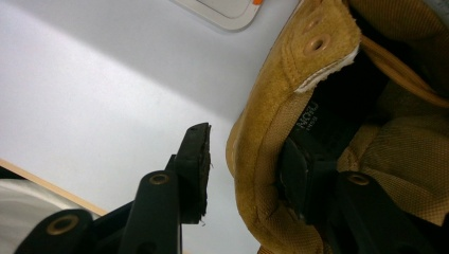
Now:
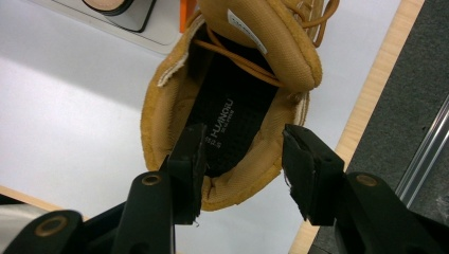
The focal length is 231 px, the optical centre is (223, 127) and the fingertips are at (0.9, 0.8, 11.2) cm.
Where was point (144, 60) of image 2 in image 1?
[199, 34]
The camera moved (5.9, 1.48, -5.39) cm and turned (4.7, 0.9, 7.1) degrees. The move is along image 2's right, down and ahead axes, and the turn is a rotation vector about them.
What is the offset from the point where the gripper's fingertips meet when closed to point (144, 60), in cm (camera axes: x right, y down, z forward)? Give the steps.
Same point in image 1: (199, 34)
Lens distortion: small
Without the rotation = (199, 34) rotated by (-4.7, -0.9, -7.1) degrees = (186, 59)
Parallax in x = 186 − 144 = 42 px
Pixels from centre = 186 − 223 = -37 px
Depth = (focal length × move right − pixels from centre × move ahead) ÷ parallax = (231 × 5.9 − (-37) × (-5.39)) ÷ 42 = (1362.9 − 199.43) ÷ 42 = 1163.47 ÷ 42 = 27.7 cm
Right of the camera = (x − centre x) × depth ÷ focal length = (144 − 223) × 27.7 ÷ 231 = -9.5 cm
Down from the camera = (y − centre y) × depth ÷ focal length = (60 − 127) × 27.7 ÷ 231 = -8.0 cm
From the fingertips = (right, down, depth) − fingertips = (-9.5, -8.0, 27.7) − (0.9, 0.8, 11.2) = (-10.4, -8.8, 16.5) cm
Is that point where the fingertips would close? no
